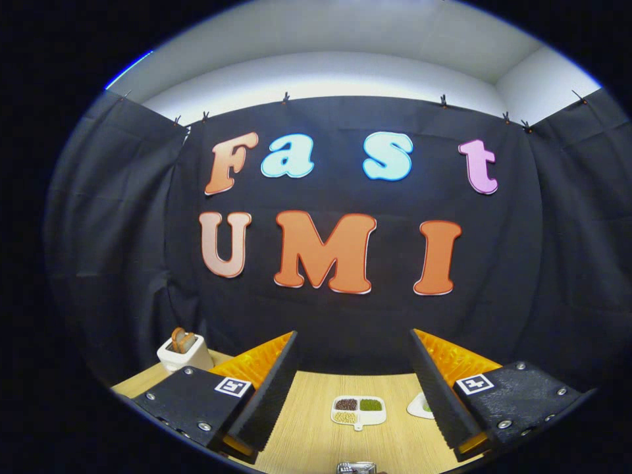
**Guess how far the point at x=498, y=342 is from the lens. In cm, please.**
Approx. 56.6 centimetres.

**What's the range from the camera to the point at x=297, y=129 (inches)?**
Approx. 30.9 inches.

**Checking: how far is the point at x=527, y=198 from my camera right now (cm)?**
Approx. 56.0 centimetres.

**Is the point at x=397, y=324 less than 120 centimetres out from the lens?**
Yes.

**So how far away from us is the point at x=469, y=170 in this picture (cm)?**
Approx. 62.8 centimetres.

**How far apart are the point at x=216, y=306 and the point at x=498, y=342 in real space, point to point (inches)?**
Approx. 50.0 inches.

